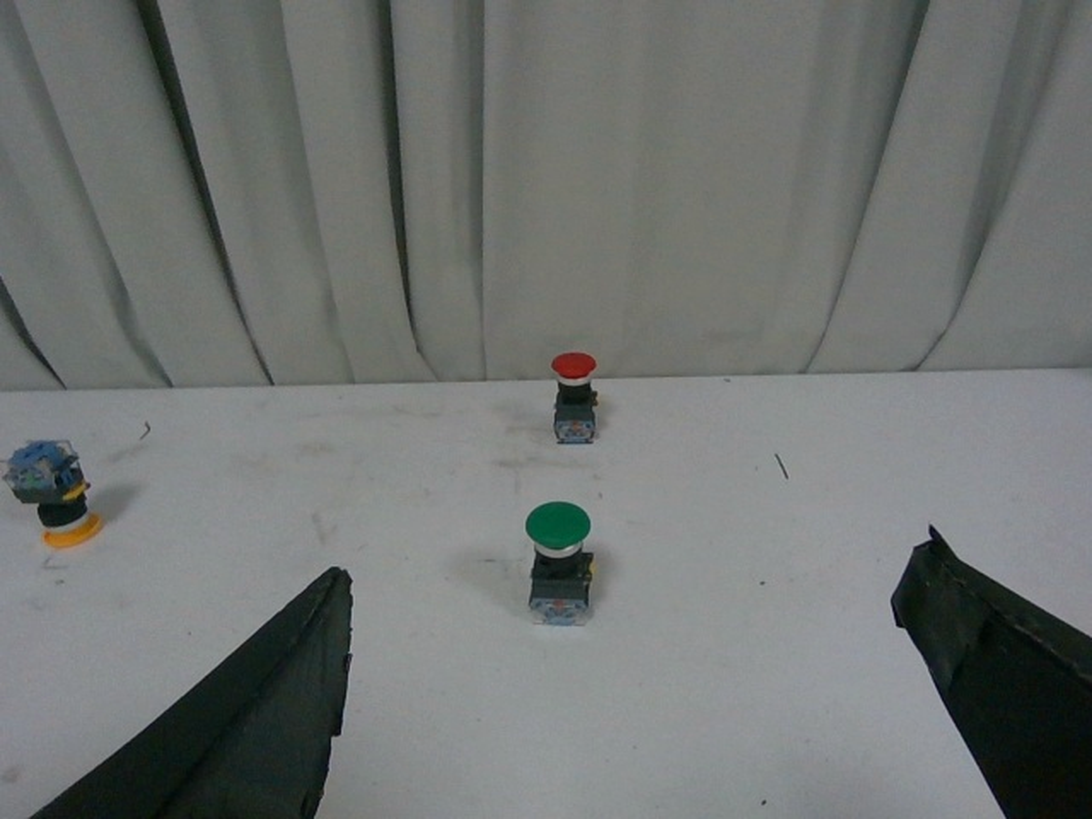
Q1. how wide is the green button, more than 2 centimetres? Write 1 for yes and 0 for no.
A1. 1

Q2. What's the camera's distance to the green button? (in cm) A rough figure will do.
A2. 40

